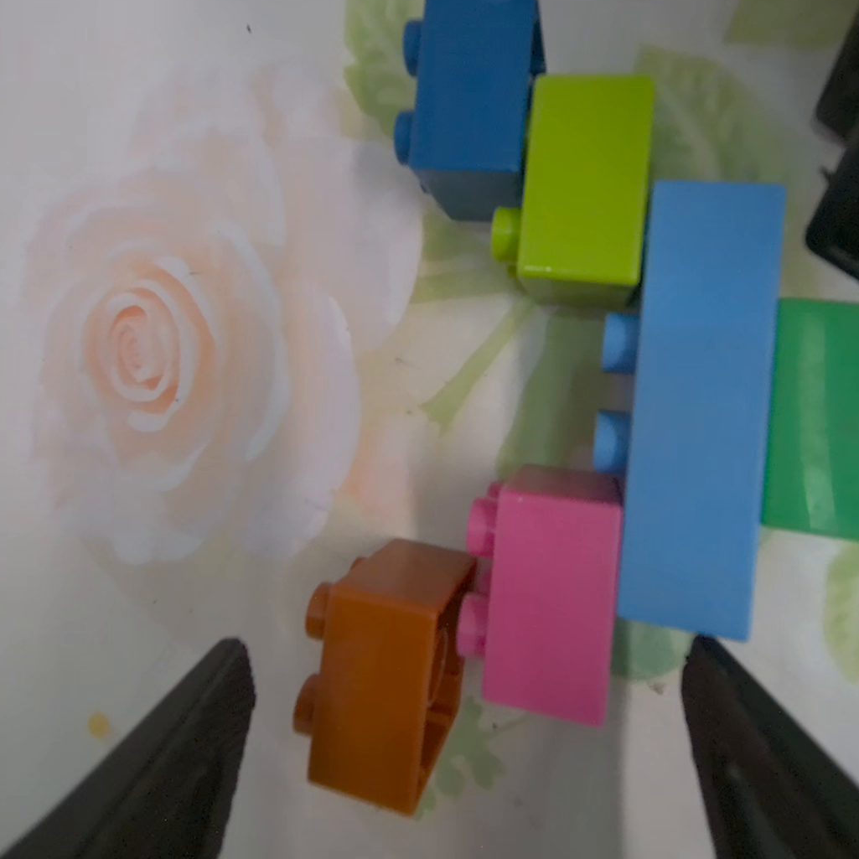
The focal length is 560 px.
how much distance between gripper fingers and the pink cube-like brick at 546,591
In cm, please.

roughly 1.9 centimeters

If I want the fingers aimed exactly at the dark-blue brick at 473,86, how do I shift them without going forward? In cm, please.

right 0.0 centimeters; up 8.2 centimeters

Report the horizontal and vertical correction that brings the gripper in line with the dark-green tip brick at 837,422. In cm, please.

right 5.5 centimeters; up 4.1 centimeters

Sideways distance, fingertips to the orange brick at 382,675? In cm, please.

left 1.6 centimeters

2 centimeters forward along the gripper axis — would that still leave it short of the dark-blue brick at 473,86? Answer yes or no.

yes

The dark-green tip brick at 837,422: how far in front of the fingers, along the direction the hand points? In cm, please.

roughly 0.9 centimeters

